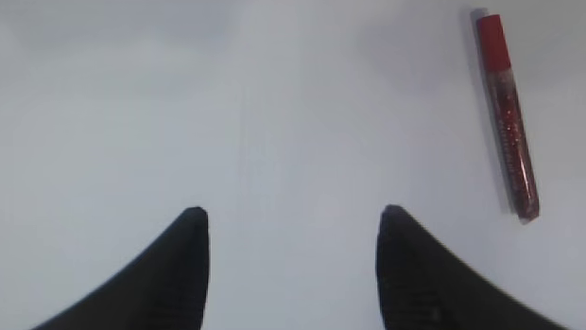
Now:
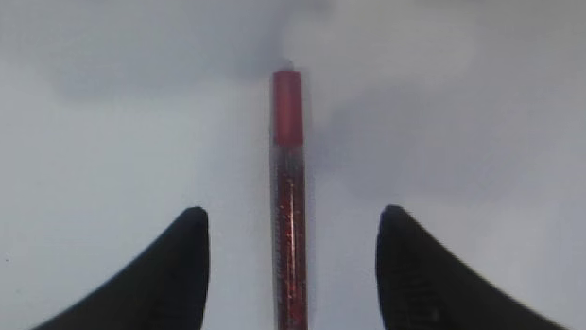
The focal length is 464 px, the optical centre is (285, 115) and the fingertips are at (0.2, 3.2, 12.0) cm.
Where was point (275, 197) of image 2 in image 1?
[497, 112]
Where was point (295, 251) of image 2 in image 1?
[522, 150]
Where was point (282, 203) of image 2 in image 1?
[504, 117]
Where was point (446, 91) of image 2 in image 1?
out of view
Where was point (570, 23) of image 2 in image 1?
out of view
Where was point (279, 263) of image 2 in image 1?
[510, 162]
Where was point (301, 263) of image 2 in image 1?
[527, 157]
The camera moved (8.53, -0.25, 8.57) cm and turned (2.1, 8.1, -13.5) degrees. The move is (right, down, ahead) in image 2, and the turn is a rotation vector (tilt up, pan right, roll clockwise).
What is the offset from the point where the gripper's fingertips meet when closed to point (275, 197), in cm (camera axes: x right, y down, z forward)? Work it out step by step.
Same point in image 1: (497, 112)
Lens distortion: small
With the camera's turn undone = (497, 112) rotated by (-2.1, -8.1, 13.5) degrees = (416, 168)
Parallax in x = 416 - 275 = 141 px
Pixels from centre = 416 - 285 = 131 px
Depth = (focal length * move right - pixels from centre * move ahead) / parallax = (464 * 8.53 - 131 * 8.57) / 141 = (3957.92 - 1122.67) / 141 = 2835.25 / 141 = 20.1 cm
Right of the camera = (x - centre x) * depth / focal length = (275 - 285) * 20.1 / 464 = -0.4 cm
Down from the camera = (y - centre y) * depth / focal length = (197 - 115) * 20.1 / 464 = 3.6 cm
Offset = (right, down, depth) - fingertips = (-0.4, 3.6, 20.1) - (0.2, 3.2, 12.0) = (-0.6, 0.4, 8.1) cm
If I closed now, would that point be between the fingertips? no
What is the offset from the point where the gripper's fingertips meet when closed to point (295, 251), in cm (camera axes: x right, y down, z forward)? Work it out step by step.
Same point in image 1: (522, 150)
Lens distortion: small
With the camera's turn undone = (522, 150) rotated by (-2.1, -8.1, 13.5) degrees = (430, 209)
Parallax in x = 430 - 295 = 135 px
Pixels from centre = 430 - 285 = 145 px
Depth = (focal length * move right - pixels from centre * move ahead) / parallax = (464 * 8.53 - 145 * 8.57) / 135 = (3957.92 - 1242.65) / 135 = 2715.27 / 135 = 20.1 cm
Right of the camera = (x - centre x) * depth / focal length = (295 - 285) * 20.1 / 464 = 0.4 cm
Down from the camera = (y - centre y) * depth / focal length = (251 - 115) * 20.1 / 464 = 5.9 cm
Offset = (right, down, depth) - fingertips = (0.4, 5.9, 20.1) - (0.2, 3.2, 12.0) = (0.2, 2.7, 8.1) cm
If I closed now, would that point be between the fingertips? no
